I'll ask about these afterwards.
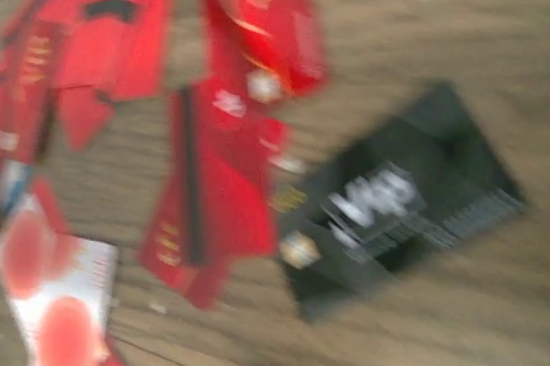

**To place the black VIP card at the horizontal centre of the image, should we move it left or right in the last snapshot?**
Left

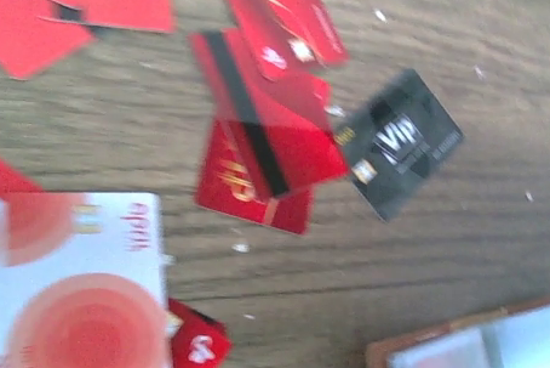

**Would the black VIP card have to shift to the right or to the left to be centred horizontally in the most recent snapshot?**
Left

